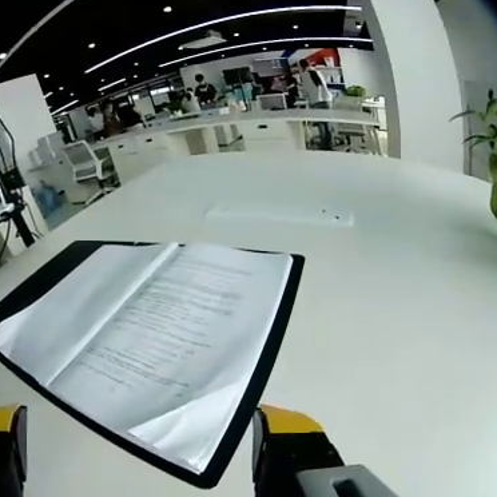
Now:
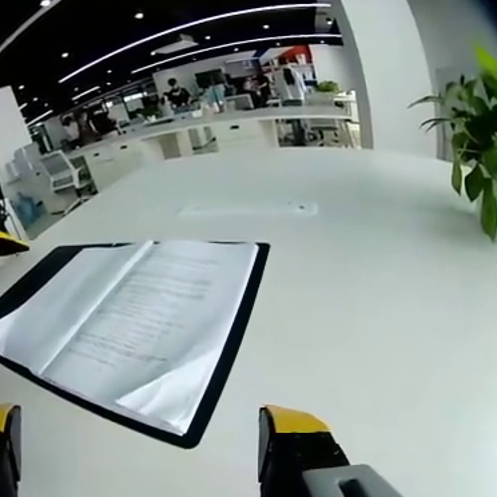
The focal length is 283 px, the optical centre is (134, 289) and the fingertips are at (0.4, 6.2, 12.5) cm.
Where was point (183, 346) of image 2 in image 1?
[208, 370]
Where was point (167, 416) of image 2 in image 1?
[186, 453]
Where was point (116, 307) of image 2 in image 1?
[135, 317]
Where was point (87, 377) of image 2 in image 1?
[99, 397]
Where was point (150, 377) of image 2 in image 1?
[169, 405]
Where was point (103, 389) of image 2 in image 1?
[117, 414]
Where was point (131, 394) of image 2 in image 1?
[148, 424]
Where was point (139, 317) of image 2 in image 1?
[160, 331]
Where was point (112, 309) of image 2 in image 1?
[131, 319]
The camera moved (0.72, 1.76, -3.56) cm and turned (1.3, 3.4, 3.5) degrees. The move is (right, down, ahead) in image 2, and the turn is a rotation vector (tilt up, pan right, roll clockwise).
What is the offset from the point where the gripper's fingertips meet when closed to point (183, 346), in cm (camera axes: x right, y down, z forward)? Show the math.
In image 1: (208, 370)
Lens distortion: too large to triangulate
Depth: about 28.1 cm
Right of the camera: about 5.0 cm
Down from the camera: about 5.9 cm
Offset = (right, down, depth) - fingertips = (5.0, 5.9, 28.1) - (0.4, 6.2, 12.5) = (4.6, -0.3, 15.6) cm
Is that point where the fingertips would close? no
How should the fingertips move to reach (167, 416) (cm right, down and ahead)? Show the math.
In image 1: (186, 453)
Lens distortion: too large to triangulate
Depth: about 22.0 cm
Right of the camera: about 2.8 cm
Down from the camera: about 10.7 cm
Offset = (right, down, depth) - fingertips = (2.8, 10.7, 22.0) - (0.4, 6.2, 12.5) = (2.4, 4.5, 9.5) cm
Is that point where the fingertips would close? no
